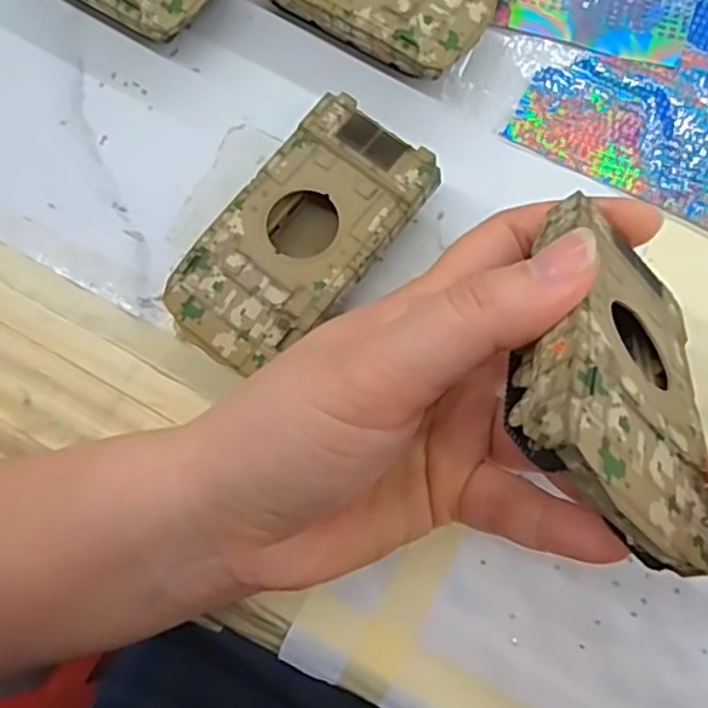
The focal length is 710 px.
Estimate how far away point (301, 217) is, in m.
0.236
